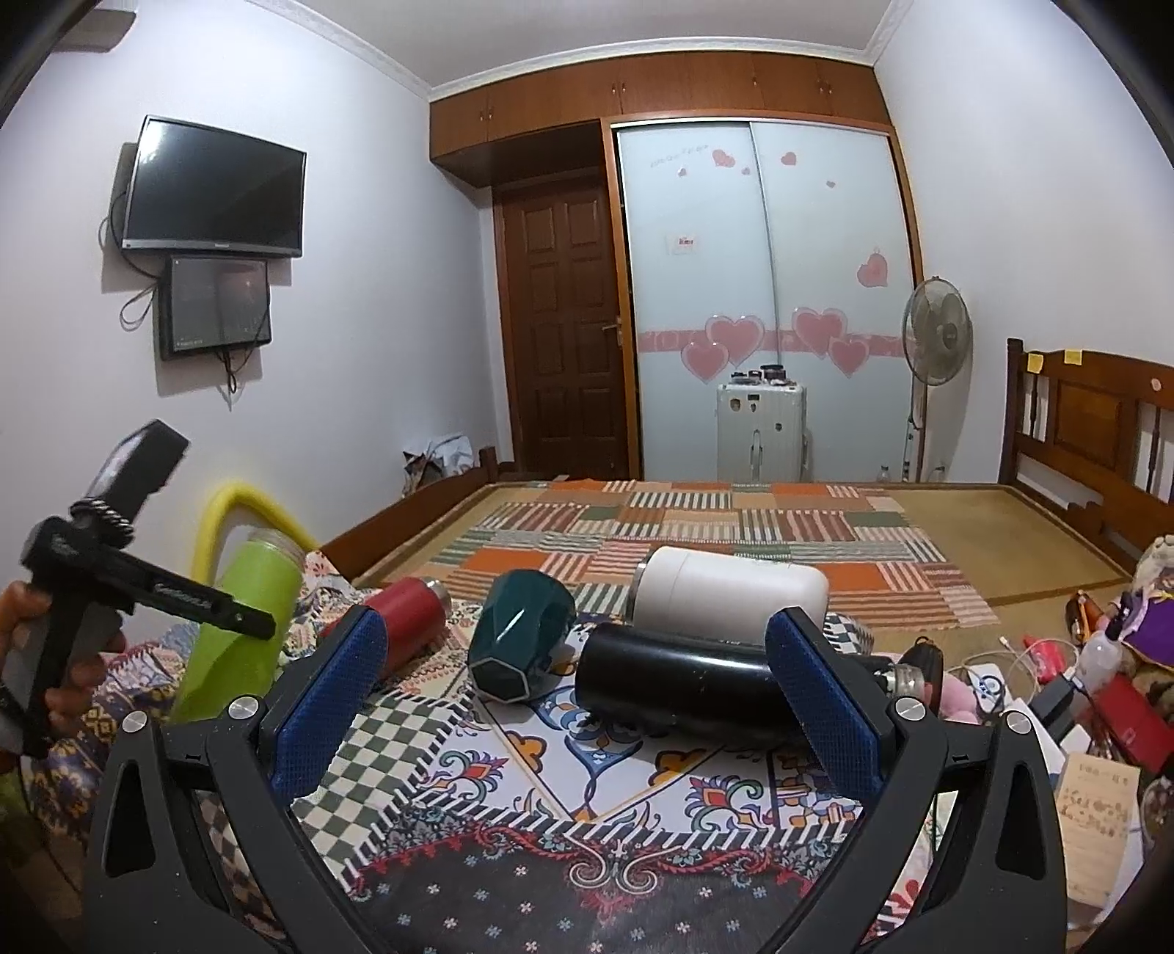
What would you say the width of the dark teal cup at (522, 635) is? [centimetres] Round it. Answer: 6 cm
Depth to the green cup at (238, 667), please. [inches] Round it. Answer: 8 in
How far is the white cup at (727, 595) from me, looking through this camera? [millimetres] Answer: 276 mm
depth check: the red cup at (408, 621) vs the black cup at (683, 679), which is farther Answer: The red cup
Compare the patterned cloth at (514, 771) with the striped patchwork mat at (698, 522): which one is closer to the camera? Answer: The patterned cloth
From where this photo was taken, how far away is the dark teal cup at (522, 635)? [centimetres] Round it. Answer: 29 cm
